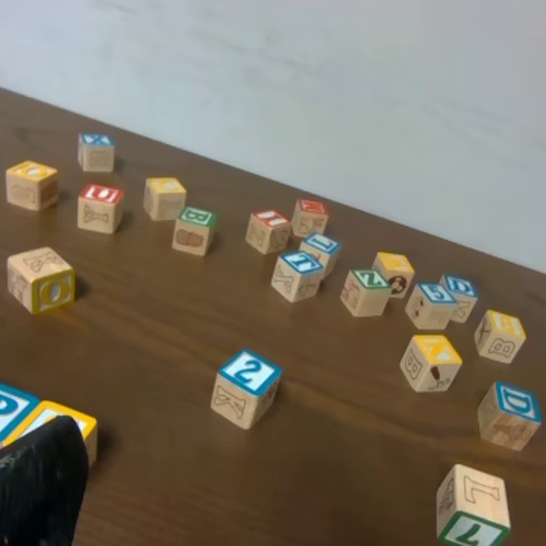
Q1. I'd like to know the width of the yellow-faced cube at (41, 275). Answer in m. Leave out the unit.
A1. 0.041

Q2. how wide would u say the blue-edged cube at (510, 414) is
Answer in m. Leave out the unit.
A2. 0.042

